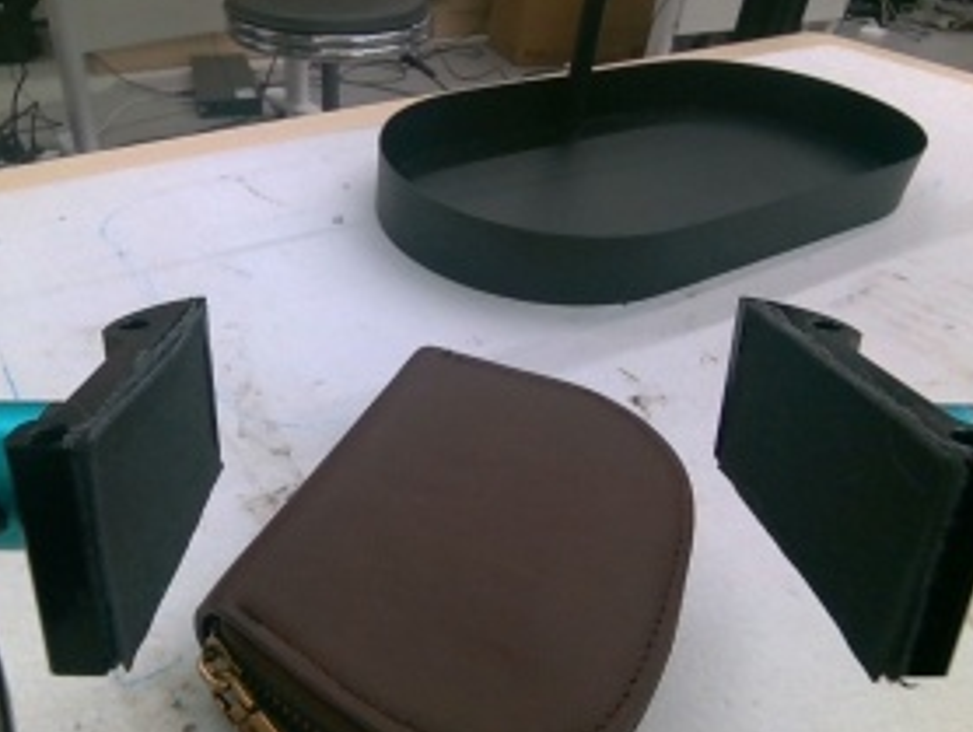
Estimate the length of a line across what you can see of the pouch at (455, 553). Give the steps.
Real size ≈ 9.6 cm
Opposite edges: (243, 553), (691, 553)
Size in pixels = 691 − 243 = 448 px
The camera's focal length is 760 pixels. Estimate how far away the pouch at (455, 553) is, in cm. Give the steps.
Distance from the camera = focal length × real size ÷ size in pixels = 760 × 9.6 ÷ 448 = 16.3 cm
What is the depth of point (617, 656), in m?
0.144
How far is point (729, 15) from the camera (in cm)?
218.8
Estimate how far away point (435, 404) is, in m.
0.198
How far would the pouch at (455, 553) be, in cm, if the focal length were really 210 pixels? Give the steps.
Distance from the camera = focal length × real size ÷ size in pixels = 210 × 9.6 ÷ 448 = 4.5 cm
